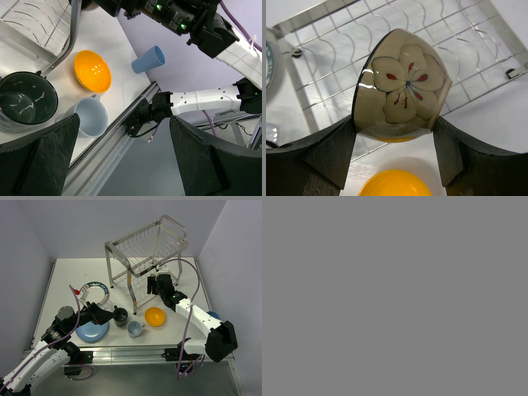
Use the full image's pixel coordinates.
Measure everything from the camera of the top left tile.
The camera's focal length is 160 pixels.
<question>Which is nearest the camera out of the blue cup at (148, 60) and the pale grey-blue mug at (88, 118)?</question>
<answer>the pale grey-blue mug</answer>
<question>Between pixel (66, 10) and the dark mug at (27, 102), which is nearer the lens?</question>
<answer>The dark mug at (27, 102), it seems.</answer>
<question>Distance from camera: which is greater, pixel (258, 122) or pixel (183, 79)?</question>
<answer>The farther one is pixel (183, 79).</answer>
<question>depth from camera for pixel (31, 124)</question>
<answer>The depth is 24.4 centimeters.</answer>
